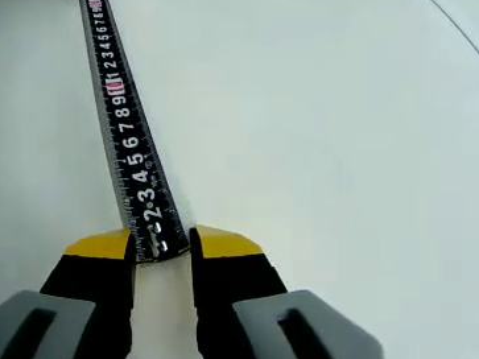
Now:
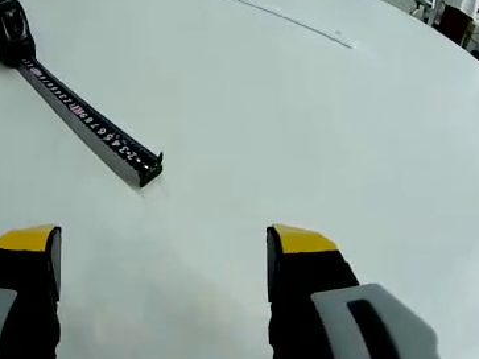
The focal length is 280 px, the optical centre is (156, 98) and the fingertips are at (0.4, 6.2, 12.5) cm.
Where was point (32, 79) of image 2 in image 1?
[86, 15]
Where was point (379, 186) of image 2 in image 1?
out of view
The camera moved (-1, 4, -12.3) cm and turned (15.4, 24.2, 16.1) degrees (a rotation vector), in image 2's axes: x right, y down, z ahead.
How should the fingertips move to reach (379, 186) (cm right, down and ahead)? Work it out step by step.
Same point in image 1: out of view, so can't triangulate
Depth ≈ 19.7 cm
Right of the camera ≈ 21.5 cm
Down from the camera ≈ 8.5 cm
From the fingertips = (right, down, depth) - fingertips = (21.5, 8.5, 19.7) - (0.4, 6.2, 12.5) = (21.1, 2.3, 7.2) cm
Would closing now pinch that exact spot? no
